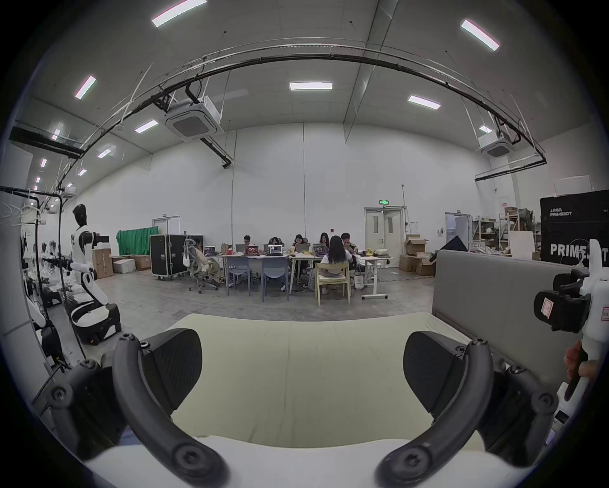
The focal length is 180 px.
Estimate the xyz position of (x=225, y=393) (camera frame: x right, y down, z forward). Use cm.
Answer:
(-32.4, 60.2, 52.4)

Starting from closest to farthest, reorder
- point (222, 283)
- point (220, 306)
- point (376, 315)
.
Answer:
point (376, 315) → point (220, 306) → point (222, 283)

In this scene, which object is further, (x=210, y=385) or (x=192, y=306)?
(x=192, y=306)

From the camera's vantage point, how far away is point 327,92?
13.855 feet

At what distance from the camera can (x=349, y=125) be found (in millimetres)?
5235

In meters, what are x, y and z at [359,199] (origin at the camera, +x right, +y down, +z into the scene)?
(1.919, -1.592, 6.010)

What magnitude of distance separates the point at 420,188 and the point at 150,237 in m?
9.479

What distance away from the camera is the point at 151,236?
4.023 metres

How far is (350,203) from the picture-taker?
602.0 centimetres

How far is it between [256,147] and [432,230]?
7497 millimetres

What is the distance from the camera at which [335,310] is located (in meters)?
2.707

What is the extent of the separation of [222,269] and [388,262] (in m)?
3.944

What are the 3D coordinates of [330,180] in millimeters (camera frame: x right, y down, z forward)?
(883, -2236, 5998)

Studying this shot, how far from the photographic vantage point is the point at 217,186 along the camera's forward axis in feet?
19.907

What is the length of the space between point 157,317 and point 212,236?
451.8 centimetres

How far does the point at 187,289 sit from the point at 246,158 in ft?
16.211

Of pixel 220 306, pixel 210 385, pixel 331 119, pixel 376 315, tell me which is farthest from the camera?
pixel 331 119

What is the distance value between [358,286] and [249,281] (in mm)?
2288

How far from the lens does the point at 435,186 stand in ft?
19.449

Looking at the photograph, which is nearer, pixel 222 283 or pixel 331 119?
pixel 222 283

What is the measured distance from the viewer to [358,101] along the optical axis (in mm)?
3746

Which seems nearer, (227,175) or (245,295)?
(245,295)

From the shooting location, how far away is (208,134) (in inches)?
119.05
